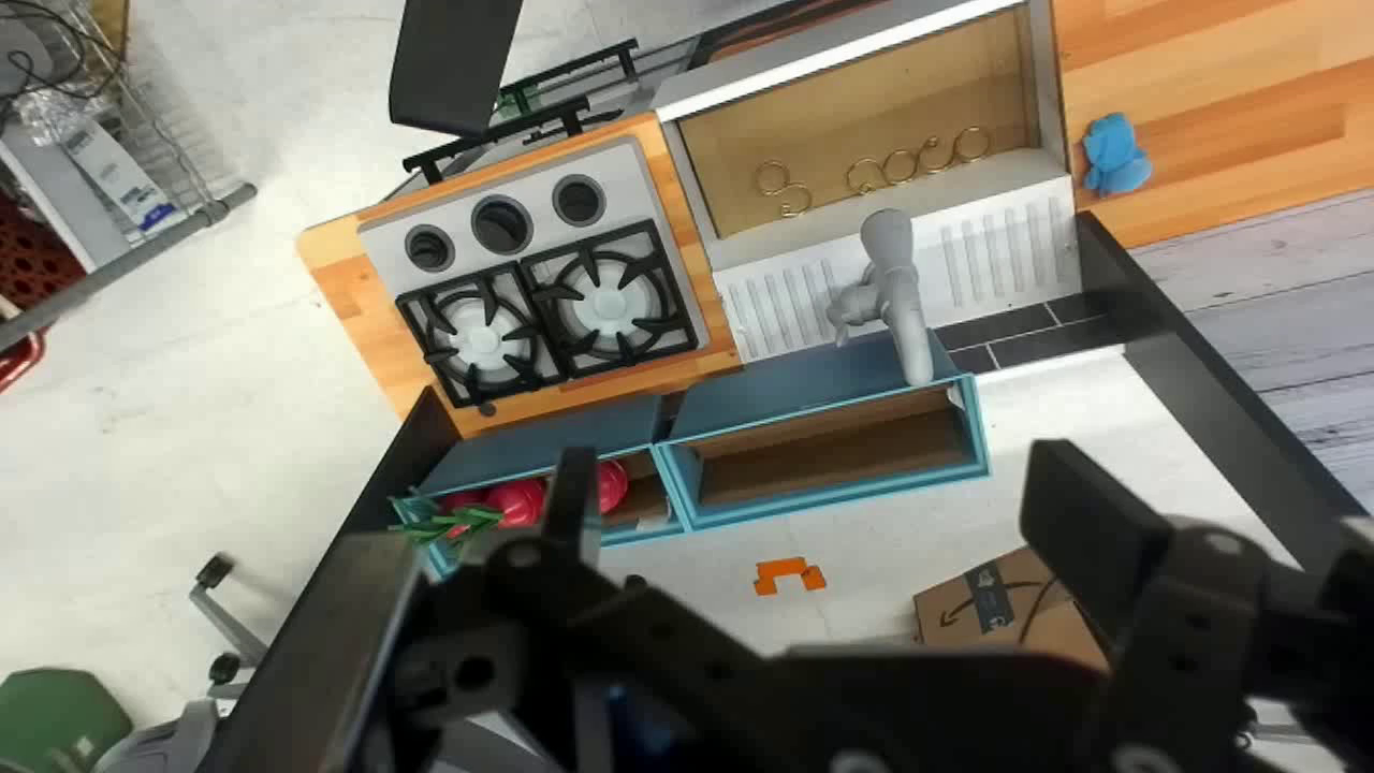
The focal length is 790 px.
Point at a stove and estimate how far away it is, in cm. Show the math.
Location: (603, 286)
Edges: (543, 324), (676, 282)
Span in pixels = √((676 − 543)² + (324 − 282)²) = 139 px
True span ≈ 14.7 cm
Distance from the camera = focal length × true span ÷ span in pixels = 790 × 14.7 ÷ 139 = 83.5 cm
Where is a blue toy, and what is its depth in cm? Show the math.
Location: (1119, 173)
Edges: (1093, 123), (1126, 191)
Span in pixels = √((1126 − 1093)² + (191 − 123)²) = 76 px
True span ≈ 6.3 cm
Distance from the camera = focal length × true span ÷ span in pixels = 790 × 6.3 ÷ 76 = 65.5 cm
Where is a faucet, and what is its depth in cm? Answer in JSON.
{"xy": [885, 296], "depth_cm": 53.2}
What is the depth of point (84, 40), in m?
1.386
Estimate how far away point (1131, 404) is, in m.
0.733
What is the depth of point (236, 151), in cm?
154.8
